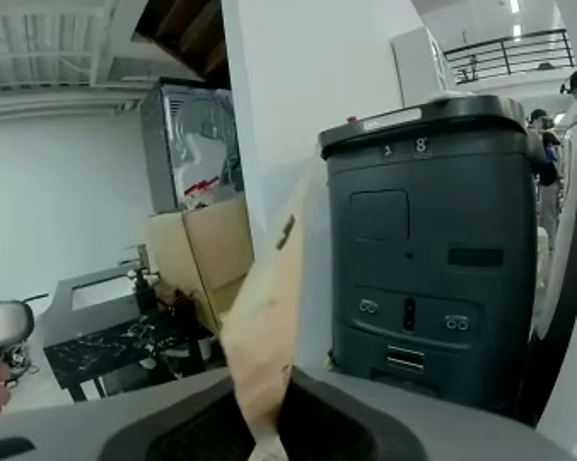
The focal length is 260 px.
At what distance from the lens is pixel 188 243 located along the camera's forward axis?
776 millimetres

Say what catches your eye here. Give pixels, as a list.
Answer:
- beige pack (272,309)

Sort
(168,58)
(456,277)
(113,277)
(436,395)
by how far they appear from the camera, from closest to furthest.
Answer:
(456,277) → (436,395) → (113,277) → (168,58)

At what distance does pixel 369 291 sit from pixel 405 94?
1598 millimetres

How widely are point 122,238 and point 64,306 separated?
222.8 centimetres

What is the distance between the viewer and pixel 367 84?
130.2 centimetres

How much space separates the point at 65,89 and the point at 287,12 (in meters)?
2.882

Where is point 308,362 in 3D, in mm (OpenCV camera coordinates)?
(86, 544, 988)

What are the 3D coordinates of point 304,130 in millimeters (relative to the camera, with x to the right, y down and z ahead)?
(63, -371, 925)

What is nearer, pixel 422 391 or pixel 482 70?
pixel 422 391

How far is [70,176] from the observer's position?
2.348 metres

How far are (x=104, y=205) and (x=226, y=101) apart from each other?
206.5 centimetres

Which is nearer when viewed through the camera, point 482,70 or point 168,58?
point 168,58

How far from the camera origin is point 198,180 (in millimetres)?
1534

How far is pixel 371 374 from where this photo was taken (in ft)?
2.319

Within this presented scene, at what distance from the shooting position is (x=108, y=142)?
8.653 feet

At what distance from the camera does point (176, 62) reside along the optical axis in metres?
2.093

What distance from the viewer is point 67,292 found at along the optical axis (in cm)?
99.2
